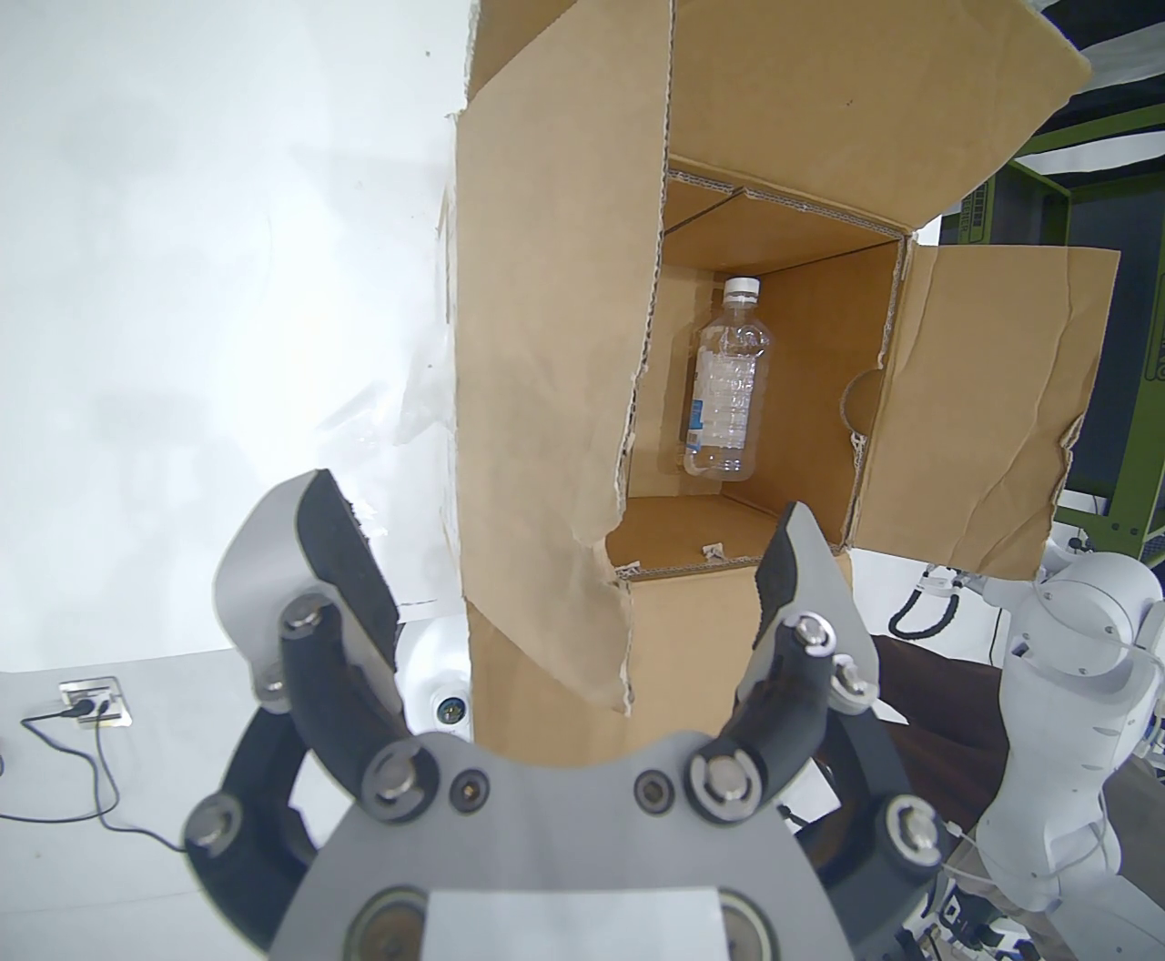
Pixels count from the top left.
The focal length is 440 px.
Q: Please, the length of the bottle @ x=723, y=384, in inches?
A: roughly 7.3 in
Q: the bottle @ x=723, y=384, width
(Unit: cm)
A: roughly 7.0 cm
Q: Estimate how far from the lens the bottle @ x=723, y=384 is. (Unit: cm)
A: roughly 39.2 cm
